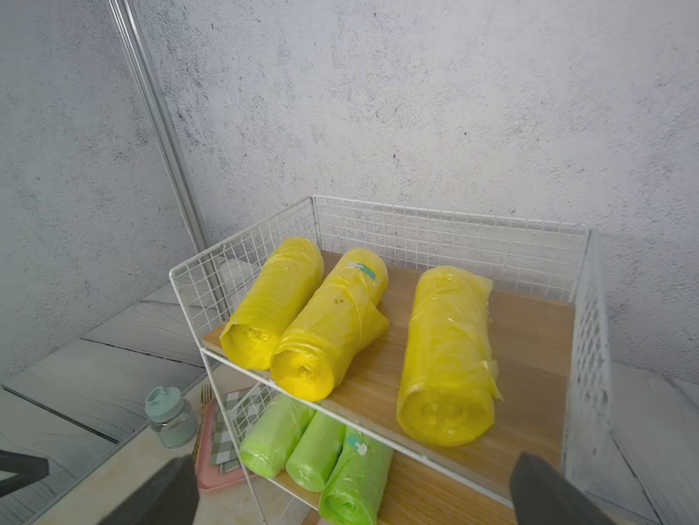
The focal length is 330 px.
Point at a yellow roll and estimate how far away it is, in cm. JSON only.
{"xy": [339, 324], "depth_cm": 23.9}
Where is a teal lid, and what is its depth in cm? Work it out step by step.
Position in the image: (163, 400)
Edges: (145, 404), (183, 404)
Size in the image = 183 - 145 = 38 px
Actual size ≈ 7.1 cm
Distance from the camera = focal length * actual size / size in the image = 330 * 7.1 / 38 = 61.7 cm
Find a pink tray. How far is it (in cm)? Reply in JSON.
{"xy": [213, 481], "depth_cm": 61.1}
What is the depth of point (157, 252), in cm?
75.1
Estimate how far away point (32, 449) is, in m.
0.61
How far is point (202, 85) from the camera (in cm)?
61.6
